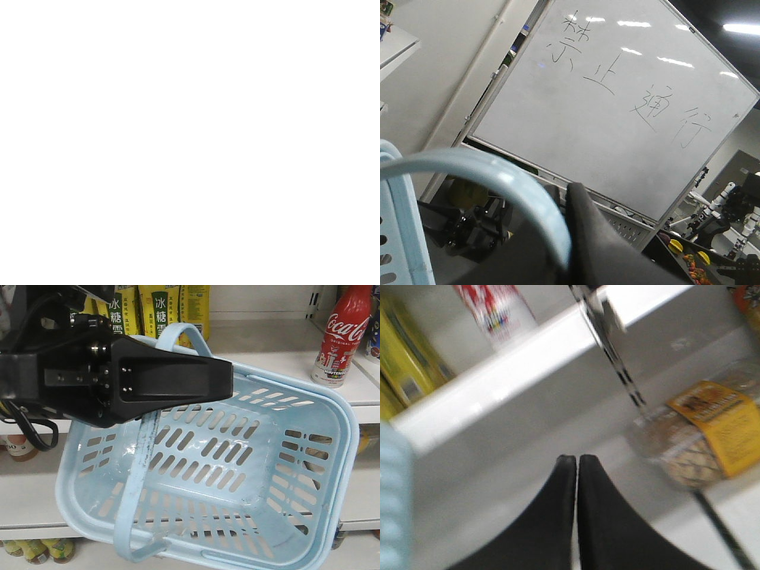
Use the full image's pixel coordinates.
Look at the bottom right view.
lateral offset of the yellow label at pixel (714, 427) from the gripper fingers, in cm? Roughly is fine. 17 centimetres right.
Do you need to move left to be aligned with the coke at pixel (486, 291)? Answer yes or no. Yes.
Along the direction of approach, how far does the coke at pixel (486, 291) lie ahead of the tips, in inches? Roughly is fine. 9 inches.
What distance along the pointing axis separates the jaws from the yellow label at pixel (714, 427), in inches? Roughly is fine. 11 inches.
